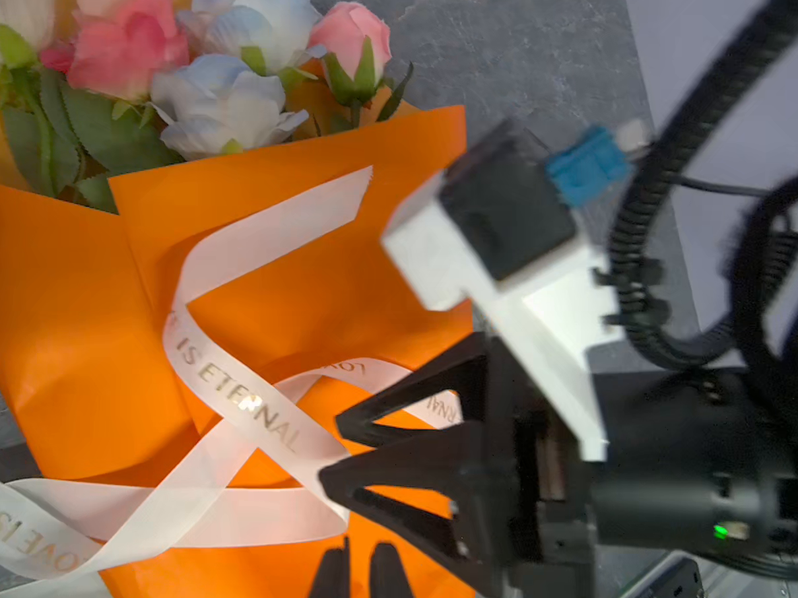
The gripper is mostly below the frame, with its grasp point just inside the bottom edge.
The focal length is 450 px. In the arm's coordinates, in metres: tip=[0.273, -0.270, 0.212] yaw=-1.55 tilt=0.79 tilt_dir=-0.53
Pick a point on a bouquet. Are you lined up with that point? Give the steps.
Bouquet: pixel (152, 88)
Going straight down, the gripper lands at: (205, 480)
Offset right in the picture ≈ -0.038 m
Offset up in the picture ≈ 0.190 m
Picture right, in the arm's axes = (cos(yaw), sin(yaw)) = (cos(-1.55), sin(-1.55)) = (0.021, -1.000)
Picture up, in the arm's axes = (-sin(yaw), cos(yaw)) = (1.000, 0.021)
Move = offset right · picture right + offset up · picture up = -0.038 · (0.021, -1.000) + 0.190 · (1.000, 0.021) = (0.189, 0.042) m
Goal = tip + move = (0.273, -0.270) + (0.189, 0.042) = (0.462, -0.228) m
Distance to move = √(0.189² + 0.042²) = 0.194 m
Lined up (within 0.02 m)? 0.194 ≥ 0.02, so no
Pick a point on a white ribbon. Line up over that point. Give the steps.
White ribbon: pixel (37, 523)
Going straight down, the gripper lands at: (205, 480)
Offset right in the picture ≈ -0.070 m
Offset up in the picture ≈ -0.016 m
Picture right, in the arm's axes = (cos(yaw), sin(yaw)) = (cos(-1.55), sin(-1.55)) = (0.021, -1.000)
Picture up, in the arm's axes = (-sin(yaw), cos(yaw)) = (1.000, 0.021)
Move = offset right · picture right + offset up · picture up = -0.070 · (0.021, -1.000) + (-0.016) · (1.000, 0.021) = (-0.017, 0.070) m
Goal = tip + move = (0.273, -0.270) + (-0.017, 0.070) = (0.256, -0.200) m
Distance to move = √((-0.017)² + 0.070²) = 0.072 m
Lined up to begin with (within 0.02 m)? 0.072 ≥ 0.02, so no
